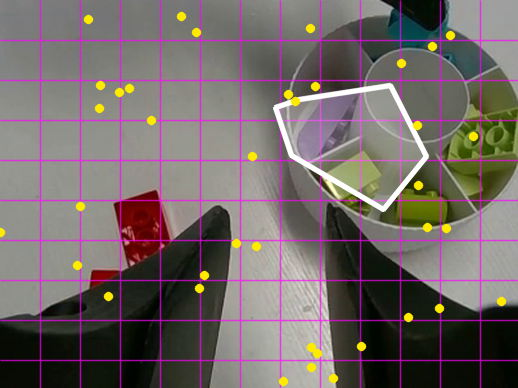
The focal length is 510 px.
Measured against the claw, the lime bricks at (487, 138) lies right.
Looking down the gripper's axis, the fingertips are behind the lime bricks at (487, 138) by 5.0 inches.
